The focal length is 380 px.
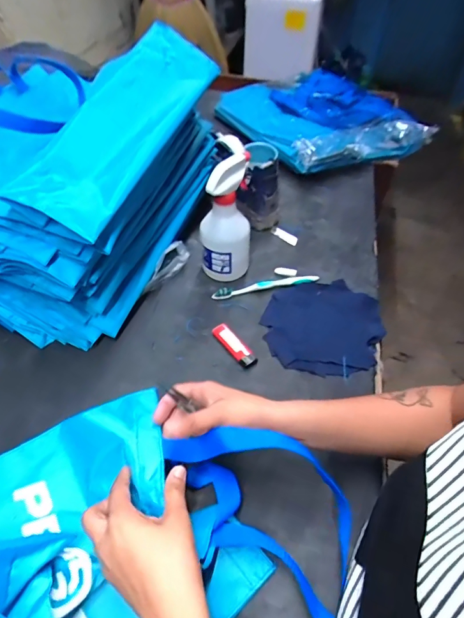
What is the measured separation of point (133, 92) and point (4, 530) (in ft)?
1.825

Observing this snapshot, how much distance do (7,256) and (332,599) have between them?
1.668 ft

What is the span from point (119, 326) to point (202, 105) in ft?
2.399

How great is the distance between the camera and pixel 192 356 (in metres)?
0.535

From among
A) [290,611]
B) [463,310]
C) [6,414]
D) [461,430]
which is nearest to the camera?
[461,430]

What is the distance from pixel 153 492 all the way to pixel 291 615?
0.565 feet

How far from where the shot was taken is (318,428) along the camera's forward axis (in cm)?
37.8

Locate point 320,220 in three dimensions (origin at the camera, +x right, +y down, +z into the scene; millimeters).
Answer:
(175, -176, 748)

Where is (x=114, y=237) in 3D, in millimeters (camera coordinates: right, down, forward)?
(-139, -85, 451)

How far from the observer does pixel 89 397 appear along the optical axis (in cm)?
50.8

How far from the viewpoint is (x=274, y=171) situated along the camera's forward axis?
680 millimetres

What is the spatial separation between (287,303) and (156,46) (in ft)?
1.386

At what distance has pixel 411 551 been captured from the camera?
22.2 centimetres

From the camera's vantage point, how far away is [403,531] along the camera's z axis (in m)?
0.238

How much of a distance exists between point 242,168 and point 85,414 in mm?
392

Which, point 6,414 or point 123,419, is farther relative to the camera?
point 6,414

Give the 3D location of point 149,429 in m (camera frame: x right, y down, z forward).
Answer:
(-0.090, 0.132, 0.410)

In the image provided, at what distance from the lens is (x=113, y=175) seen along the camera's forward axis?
462 mm

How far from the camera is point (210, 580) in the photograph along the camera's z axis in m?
0.355

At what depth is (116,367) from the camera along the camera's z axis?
530 mm

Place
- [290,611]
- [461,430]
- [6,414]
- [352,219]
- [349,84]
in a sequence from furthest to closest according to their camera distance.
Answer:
[349,84] → [352,219] → [6,414] → [290,611] → [461,430]

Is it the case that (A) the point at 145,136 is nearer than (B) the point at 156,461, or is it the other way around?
(B) the point at 156,461

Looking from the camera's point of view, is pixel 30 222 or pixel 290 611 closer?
pixel 290 611
